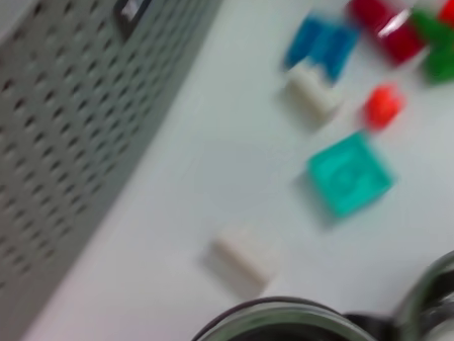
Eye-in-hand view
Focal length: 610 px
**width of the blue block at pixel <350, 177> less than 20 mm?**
No.

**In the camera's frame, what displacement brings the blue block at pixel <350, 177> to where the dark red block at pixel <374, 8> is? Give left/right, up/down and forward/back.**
Right: 21 mm, up: 91 mm and forward: 49 mm.

